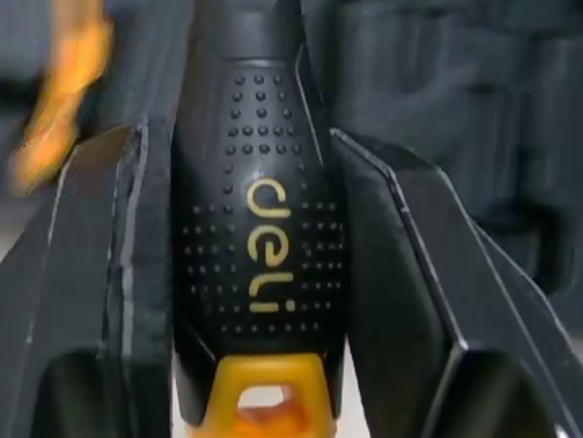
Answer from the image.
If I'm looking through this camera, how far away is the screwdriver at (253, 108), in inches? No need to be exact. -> 3 in
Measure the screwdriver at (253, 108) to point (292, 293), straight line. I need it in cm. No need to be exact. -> 2 cm
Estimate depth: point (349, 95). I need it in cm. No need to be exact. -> 15 cm
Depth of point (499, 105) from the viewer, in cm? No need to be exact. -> 15 cm
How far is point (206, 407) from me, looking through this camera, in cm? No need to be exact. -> 8 cm
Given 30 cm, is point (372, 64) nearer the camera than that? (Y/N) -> Y
